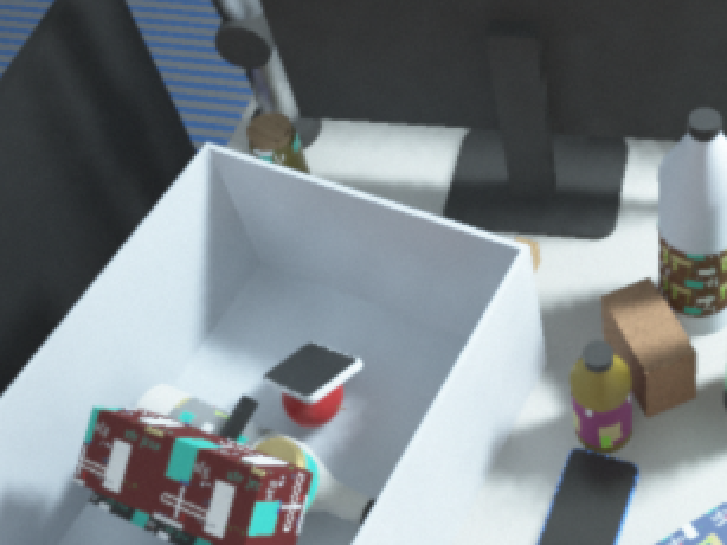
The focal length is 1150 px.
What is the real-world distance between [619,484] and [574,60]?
464 mm

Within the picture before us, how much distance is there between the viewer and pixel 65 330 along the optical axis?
3.902 feet

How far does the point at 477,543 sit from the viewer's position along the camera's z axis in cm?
119.1

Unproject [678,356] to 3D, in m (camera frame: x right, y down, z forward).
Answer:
(0.324, 0.087, 1.163)

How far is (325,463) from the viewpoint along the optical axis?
4.202 ft

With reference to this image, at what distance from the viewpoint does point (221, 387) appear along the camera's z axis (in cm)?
136.9

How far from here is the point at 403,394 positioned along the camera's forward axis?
131.1cm

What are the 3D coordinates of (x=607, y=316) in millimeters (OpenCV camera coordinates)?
(264, 48, 1231)

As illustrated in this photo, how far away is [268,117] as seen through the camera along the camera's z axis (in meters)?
1.46

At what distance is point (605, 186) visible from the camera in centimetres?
142.0

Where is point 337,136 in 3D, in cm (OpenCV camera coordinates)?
(-3.5, -18.7, 157.8)

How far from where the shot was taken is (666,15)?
117.3cm

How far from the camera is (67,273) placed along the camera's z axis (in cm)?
157.9
